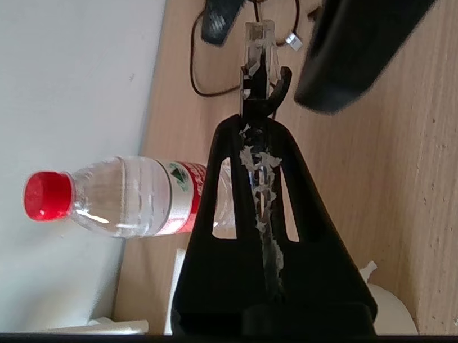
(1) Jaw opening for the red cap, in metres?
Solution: 0.031
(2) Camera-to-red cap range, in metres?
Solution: 0.234
